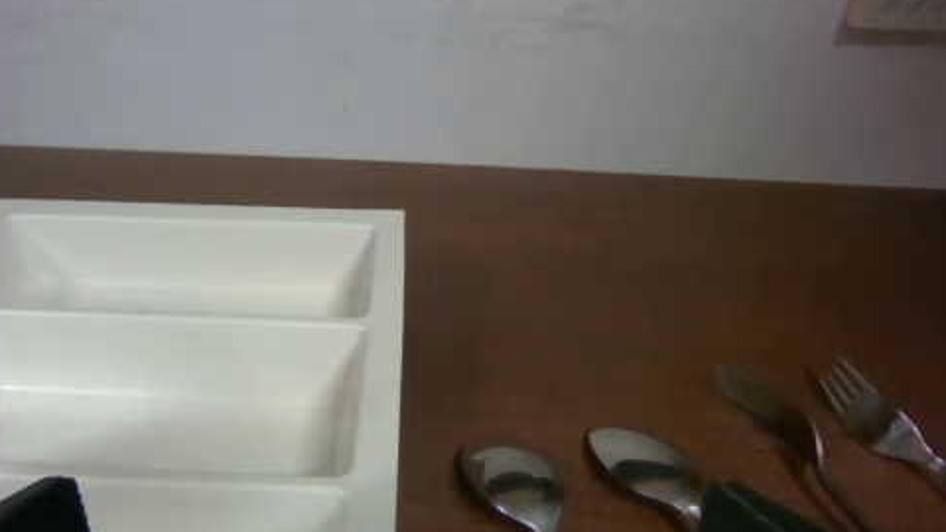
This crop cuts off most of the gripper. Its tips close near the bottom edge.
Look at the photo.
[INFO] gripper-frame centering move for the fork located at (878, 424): 0.263 m right and 0.142 m down.
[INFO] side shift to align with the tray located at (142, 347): 0.129 m left.
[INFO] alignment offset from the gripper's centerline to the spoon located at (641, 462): 0.127 m right and 0.145 m down.
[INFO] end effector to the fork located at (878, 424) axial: 0.205 m.
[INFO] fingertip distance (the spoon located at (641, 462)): 0.263 m.
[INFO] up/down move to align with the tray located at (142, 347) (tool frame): 0.103 m down.
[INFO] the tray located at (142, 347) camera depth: 0.336 m.
